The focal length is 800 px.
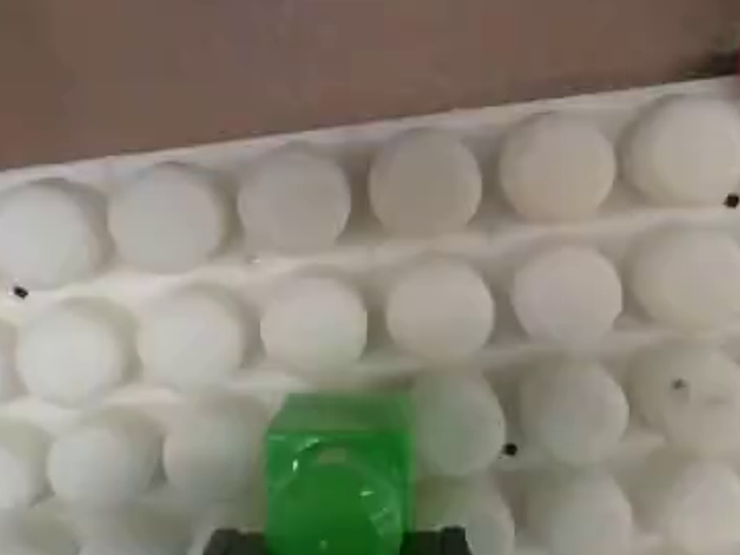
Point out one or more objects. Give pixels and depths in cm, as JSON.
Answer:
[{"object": "white baseplate", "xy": [548, 314], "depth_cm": 19.4}, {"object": "green block", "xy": [337, 508], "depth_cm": 12.9}]

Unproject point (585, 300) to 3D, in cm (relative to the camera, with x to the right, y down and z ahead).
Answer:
(5.3, 0.6, 19.2)

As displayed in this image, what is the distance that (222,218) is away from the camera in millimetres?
193

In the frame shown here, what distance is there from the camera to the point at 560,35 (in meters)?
0.21

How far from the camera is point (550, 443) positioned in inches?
7.93

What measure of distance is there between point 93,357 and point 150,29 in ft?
0.29

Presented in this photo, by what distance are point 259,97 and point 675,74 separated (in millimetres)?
113

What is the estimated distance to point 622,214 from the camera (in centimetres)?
19.4

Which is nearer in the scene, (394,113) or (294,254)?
(294,254)

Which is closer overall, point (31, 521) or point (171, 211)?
point (171, 211)

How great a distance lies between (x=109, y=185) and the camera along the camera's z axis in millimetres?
199

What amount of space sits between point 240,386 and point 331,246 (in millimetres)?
45

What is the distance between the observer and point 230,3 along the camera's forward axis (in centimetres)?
21.5

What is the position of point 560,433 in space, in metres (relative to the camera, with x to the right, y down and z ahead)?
(0.049, 0.040, 0.200)

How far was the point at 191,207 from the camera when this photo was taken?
191mm

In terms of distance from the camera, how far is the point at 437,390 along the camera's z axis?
7.94 inches

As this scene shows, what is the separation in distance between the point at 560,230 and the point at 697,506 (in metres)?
0.08
